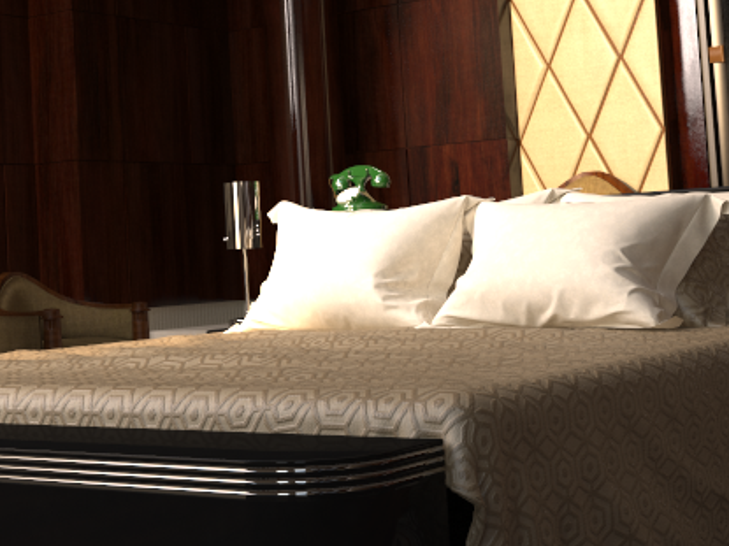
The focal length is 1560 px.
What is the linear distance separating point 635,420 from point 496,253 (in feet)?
3.07

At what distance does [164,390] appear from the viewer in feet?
6.97

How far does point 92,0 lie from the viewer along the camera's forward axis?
6221 mm

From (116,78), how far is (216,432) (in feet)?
14.8

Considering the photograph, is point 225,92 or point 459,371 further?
point 225,92

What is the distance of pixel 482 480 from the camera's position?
187 cm

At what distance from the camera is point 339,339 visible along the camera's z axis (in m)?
2.83

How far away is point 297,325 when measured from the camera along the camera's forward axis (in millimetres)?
3405

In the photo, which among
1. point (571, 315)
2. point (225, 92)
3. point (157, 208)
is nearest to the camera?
point (571, 315)

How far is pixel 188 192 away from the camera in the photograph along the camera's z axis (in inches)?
264

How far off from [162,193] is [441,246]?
3383mm

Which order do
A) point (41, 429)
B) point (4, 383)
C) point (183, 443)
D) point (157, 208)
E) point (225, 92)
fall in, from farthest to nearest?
point (225, 92), point (157, 208), point (4, 383), point (41, 429), point (183, 443)

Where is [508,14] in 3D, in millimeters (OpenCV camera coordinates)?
(581, -1047, 6369)

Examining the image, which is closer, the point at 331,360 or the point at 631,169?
the point at 331,360

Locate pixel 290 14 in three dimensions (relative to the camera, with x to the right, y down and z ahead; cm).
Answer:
(-30, -106, 637)

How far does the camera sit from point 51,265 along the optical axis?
20.4ft

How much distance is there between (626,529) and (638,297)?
0.88 m

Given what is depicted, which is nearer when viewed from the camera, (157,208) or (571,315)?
(571,315)

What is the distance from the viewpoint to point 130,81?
641cm

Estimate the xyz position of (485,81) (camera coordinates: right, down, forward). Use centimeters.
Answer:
(48, -77, 634)

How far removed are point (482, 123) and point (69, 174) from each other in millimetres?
1672

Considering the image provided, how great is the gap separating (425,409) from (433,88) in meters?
4.67

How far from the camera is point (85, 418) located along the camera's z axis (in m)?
2.17
